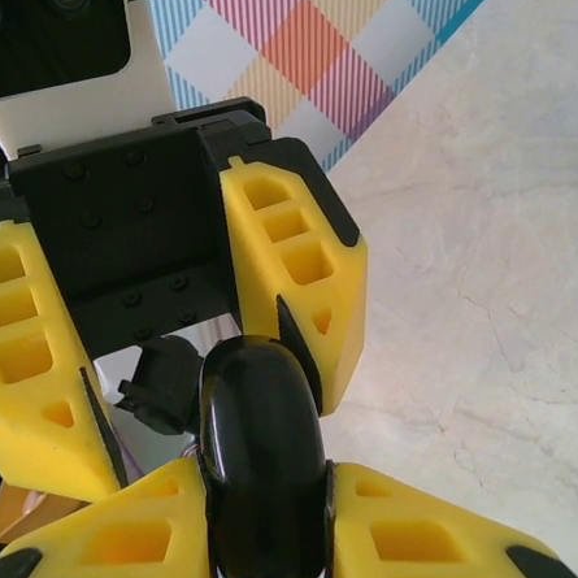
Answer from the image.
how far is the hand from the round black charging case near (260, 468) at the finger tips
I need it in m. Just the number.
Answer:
0.019
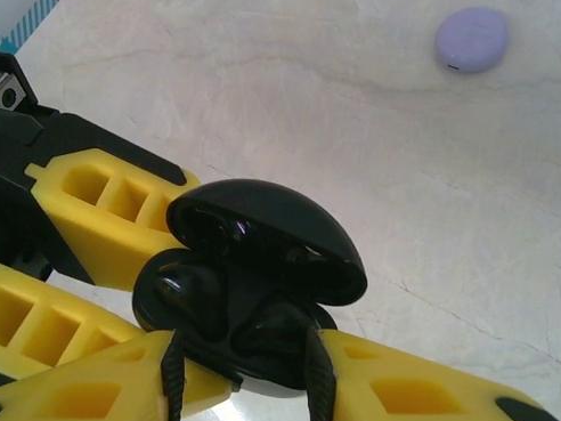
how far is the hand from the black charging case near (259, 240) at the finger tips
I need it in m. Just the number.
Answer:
0.024
